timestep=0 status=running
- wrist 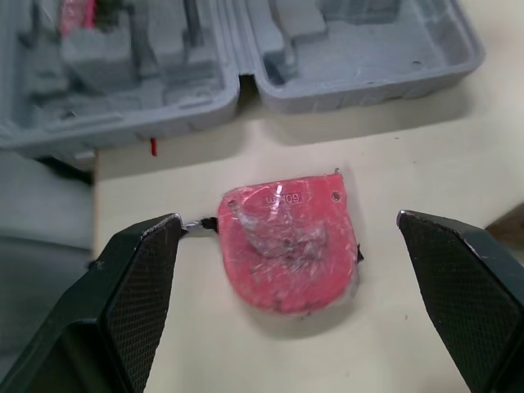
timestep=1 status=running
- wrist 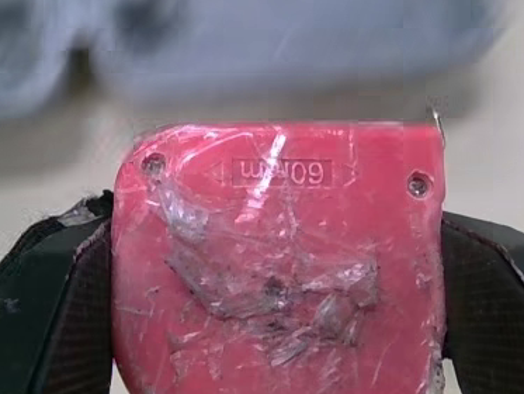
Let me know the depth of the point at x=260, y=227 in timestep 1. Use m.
0.090 meters.
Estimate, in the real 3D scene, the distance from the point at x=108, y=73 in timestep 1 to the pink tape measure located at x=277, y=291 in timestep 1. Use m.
0.098 meters.
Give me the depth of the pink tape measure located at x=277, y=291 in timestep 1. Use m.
0.088 meters.
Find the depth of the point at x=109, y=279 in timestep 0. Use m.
0.062 meters.
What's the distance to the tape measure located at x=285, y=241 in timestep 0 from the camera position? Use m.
0.134 meters.
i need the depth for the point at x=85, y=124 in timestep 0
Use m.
0.145 meters.
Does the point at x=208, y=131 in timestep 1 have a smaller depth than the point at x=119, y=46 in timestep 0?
Yes.
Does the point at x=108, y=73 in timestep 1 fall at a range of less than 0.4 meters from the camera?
Yes.
